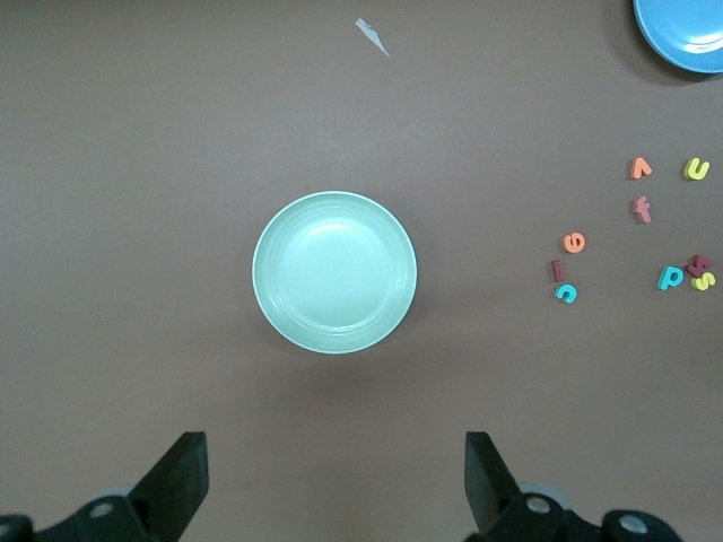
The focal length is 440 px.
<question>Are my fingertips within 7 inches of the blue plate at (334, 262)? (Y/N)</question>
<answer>N.</answer>
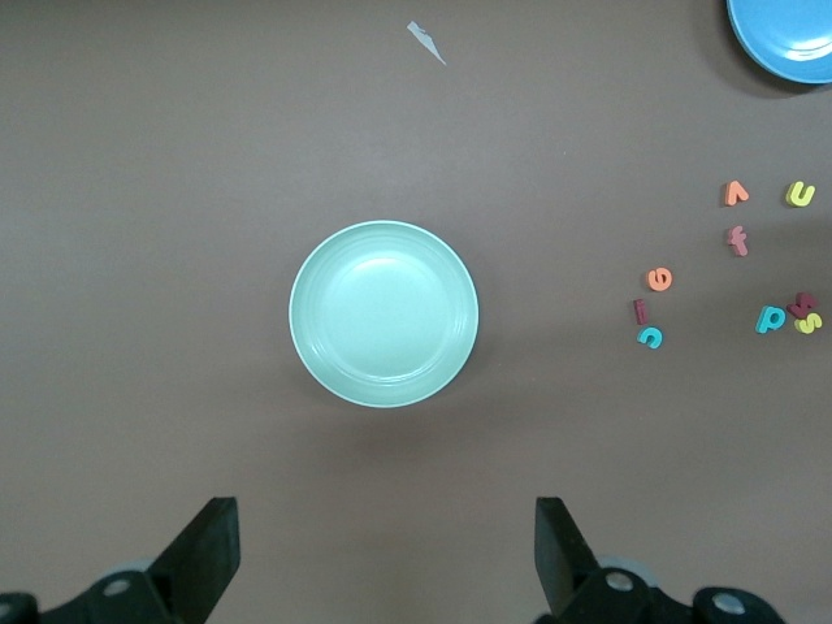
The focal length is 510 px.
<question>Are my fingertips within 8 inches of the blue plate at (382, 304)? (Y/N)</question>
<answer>N.</answer>
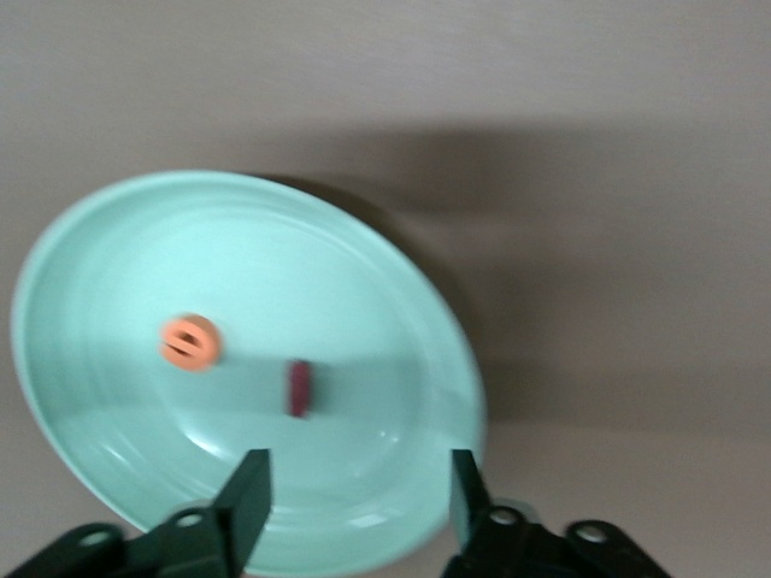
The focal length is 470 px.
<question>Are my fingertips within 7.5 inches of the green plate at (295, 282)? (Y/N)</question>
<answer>Y.</answer>
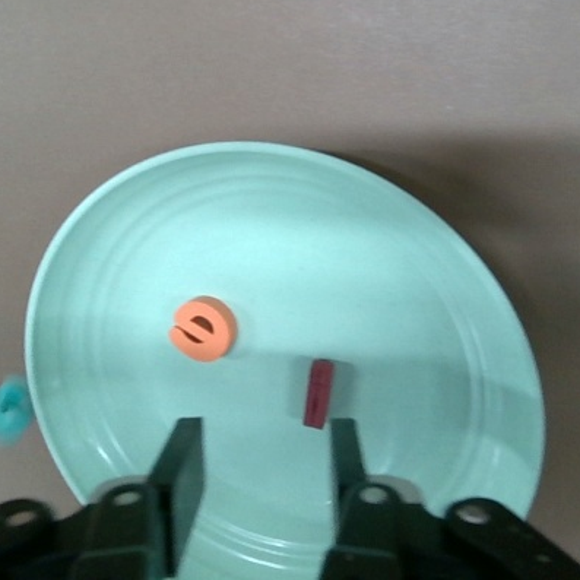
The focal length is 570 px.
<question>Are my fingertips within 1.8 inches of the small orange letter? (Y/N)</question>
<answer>N.</answer>
